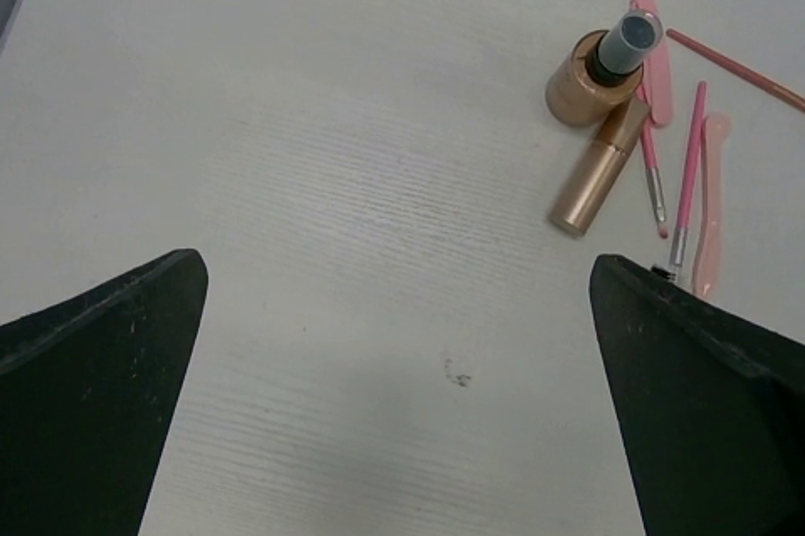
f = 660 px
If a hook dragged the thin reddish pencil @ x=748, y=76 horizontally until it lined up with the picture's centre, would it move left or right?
left
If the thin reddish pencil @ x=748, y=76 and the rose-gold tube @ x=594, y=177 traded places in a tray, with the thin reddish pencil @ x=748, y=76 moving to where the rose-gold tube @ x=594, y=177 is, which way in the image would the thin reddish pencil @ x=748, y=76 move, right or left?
left
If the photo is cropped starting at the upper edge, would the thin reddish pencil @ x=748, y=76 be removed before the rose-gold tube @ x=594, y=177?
yes
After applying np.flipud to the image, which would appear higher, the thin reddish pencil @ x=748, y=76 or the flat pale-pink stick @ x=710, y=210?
the flat pale-pink stick
